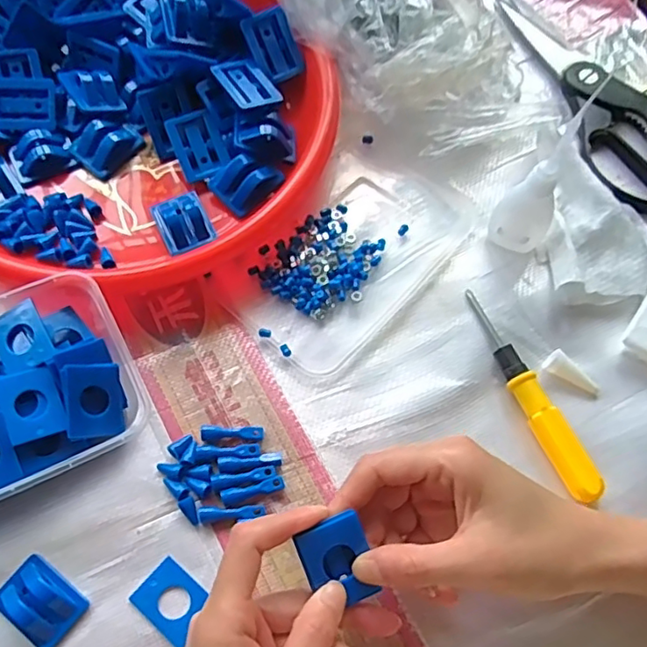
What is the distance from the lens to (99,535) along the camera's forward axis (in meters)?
0.313

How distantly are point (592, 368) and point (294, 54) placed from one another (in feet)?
0.982

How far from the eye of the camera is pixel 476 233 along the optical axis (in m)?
0.427

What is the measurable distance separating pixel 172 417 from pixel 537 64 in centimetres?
38.5

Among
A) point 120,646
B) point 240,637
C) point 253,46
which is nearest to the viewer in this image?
point 240,637

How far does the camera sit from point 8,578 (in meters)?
0.297

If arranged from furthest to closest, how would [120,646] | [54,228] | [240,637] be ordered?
[54,228] > [120,646] > [240,637]

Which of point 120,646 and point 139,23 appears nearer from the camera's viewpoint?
point 120,646

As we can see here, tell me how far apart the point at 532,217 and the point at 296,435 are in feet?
0.667

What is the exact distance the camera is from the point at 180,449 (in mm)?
336

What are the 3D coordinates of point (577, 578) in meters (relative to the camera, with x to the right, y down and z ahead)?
(0.116, 0.119, 0.266)

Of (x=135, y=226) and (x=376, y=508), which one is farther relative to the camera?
(x=135, y=226)

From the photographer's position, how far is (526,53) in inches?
19.83

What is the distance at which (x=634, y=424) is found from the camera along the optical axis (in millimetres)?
369

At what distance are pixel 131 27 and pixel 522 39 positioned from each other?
0.975ft

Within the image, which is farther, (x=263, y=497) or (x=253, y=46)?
(x=253, y=46)

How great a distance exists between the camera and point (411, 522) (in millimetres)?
305

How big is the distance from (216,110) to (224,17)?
6.6 centimetres

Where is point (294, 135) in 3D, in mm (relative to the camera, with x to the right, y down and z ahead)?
(-23, -127, 437)

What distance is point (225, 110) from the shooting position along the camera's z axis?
1.417 ft

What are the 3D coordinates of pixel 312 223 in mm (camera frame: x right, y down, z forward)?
(-10, -65, 417)

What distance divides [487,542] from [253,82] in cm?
33.8

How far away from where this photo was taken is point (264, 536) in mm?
261
